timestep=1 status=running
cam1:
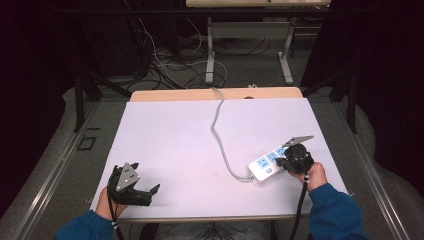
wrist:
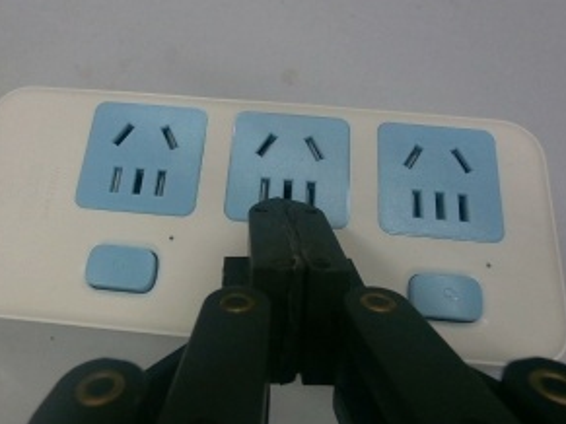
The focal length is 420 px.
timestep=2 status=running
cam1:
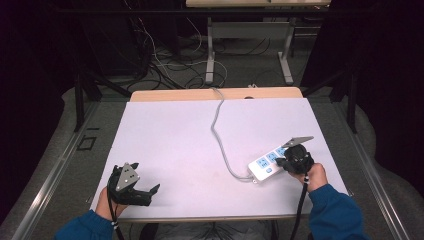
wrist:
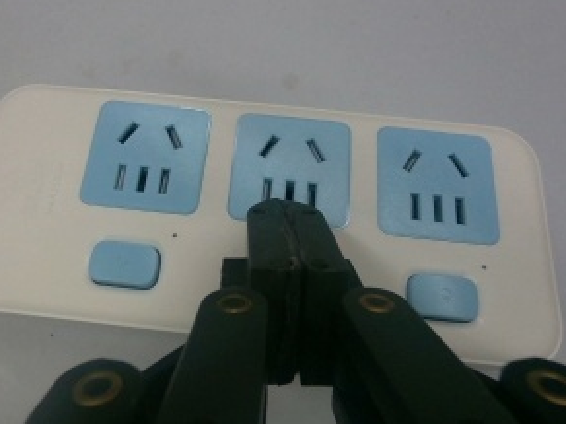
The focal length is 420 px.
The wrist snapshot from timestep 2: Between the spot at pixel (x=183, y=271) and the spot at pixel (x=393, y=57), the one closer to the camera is the spot at pixel (x=183, y=271).
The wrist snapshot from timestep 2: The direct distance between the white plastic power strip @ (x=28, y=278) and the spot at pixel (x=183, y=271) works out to 4.1 cm.
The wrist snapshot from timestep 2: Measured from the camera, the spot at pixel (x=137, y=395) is 5.4 cm away.
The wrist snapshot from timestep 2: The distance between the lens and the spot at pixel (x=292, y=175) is 12.3 cm.
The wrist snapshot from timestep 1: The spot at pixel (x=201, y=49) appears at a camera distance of 16.8 cm.
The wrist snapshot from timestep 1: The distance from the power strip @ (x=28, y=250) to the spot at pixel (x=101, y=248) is 2.1 cm.
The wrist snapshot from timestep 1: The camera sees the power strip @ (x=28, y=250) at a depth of 10.8 cm.
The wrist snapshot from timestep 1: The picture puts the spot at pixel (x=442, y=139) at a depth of 12.8 cm.
